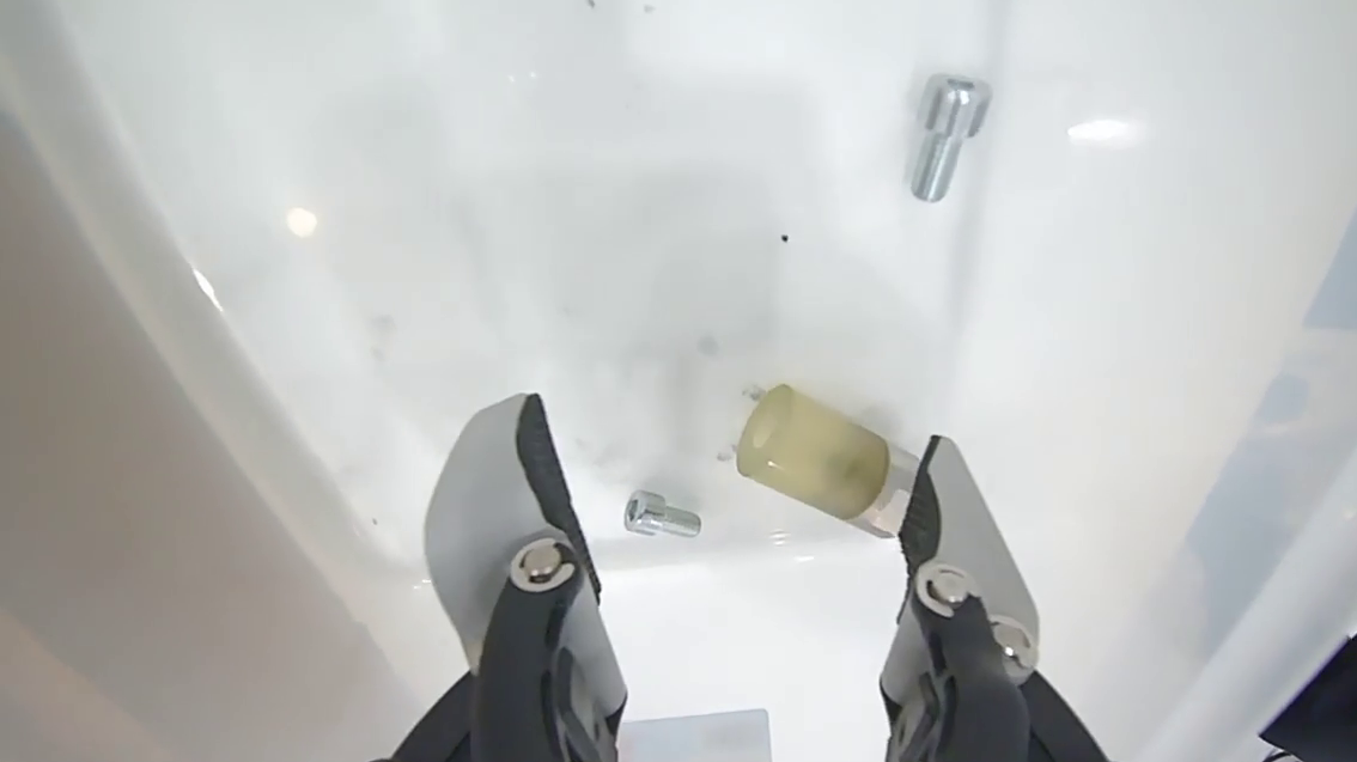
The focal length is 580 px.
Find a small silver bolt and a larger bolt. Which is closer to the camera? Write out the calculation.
Small silver bolt: at (661, 514), depth ≈ 16.8 cm
Larger bolt: at (945, 135), depth ≈ 11.2 cm
Comparison: 11.2 < 16.8
Closer: larger bolt
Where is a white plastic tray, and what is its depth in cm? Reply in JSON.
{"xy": [357, 103], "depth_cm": 10.7}
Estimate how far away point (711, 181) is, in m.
0.12
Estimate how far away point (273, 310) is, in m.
0.13
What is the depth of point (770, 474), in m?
0.14
